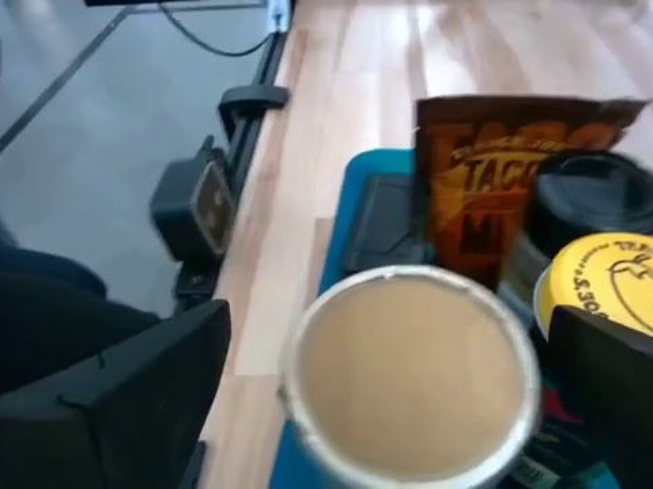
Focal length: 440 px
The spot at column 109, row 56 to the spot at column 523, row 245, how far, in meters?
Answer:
2.832 meters
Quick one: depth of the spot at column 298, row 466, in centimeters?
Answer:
17.7 centimeters
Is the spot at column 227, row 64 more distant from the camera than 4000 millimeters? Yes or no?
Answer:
No
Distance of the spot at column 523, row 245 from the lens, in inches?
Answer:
5.9 inches
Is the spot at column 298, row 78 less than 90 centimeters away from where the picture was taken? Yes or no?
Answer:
Yes
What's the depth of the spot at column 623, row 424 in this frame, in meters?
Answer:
0.078 meters
